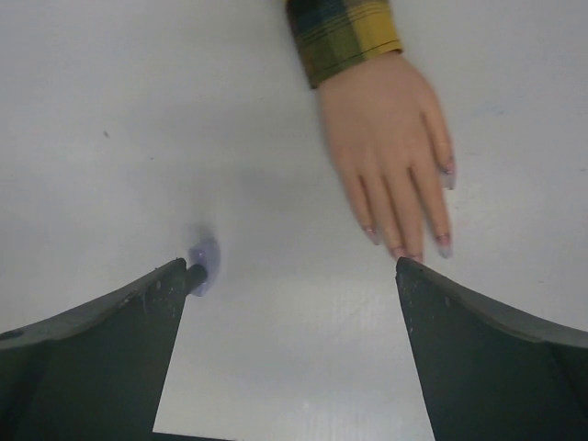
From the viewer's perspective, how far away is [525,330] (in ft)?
0.248

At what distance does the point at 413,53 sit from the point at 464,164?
0.094 metres

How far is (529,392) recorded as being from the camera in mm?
65

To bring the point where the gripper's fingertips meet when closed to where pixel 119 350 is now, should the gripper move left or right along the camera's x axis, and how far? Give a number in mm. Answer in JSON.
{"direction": "left", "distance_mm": 44}

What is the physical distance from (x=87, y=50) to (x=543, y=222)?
0.392 m

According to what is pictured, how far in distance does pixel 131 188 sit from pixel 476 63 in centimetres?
29.3

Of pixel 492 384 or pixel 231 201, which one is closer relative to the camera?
pixel 492 384

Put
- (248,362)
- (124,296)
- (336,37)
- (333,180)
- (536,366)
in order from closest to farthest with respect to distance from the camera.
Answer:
(536,366)
(124,296)
(336,37)
(333,180)
(248,362)

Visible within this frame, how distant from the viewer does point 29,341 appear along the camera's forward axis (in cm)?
6.8

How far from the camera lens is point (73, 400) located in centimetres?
7.2

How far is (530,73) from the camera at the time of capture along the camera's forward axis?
26.8 centimetres

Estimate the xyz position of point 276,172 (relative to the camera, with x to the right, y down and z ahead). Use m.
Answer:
(-0.015, -0.043, 0.291)

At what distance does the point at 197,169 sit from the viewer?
0.971 ft

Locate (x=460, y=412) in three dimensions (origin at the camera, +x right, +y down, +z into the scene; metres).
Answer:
(0.043, 0.049, 0.092)

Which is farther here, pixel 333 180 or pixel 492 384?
pixel 333 180

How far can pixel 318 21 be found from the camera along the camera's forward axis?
23.1 centimetres

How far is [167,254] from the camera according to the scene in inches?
12.13

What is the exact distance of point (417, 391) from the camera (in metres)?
0.308

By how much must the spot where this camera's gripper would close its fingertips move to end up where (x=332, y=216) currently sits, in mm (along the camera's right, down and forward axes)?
(31, -25, 143)

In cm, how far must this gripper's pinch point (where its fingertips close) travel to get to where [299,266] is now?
15.3

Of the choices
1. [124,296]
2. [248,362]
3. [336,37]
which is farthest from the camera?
[248,362]

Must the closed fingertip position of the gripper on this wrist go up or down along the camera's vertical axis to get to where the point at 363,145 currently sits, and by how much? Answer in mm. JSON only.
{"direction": "up", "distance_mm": 74}

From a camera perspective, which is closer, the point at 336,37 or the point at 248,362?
the point at 336,37

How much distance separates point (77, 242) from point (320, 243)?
21.3 cm

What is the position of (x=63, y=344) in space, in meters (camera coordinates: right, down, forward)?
(-0.046, 0.024, 0.070)

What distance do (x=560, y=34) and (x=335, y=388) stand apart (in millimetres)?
330
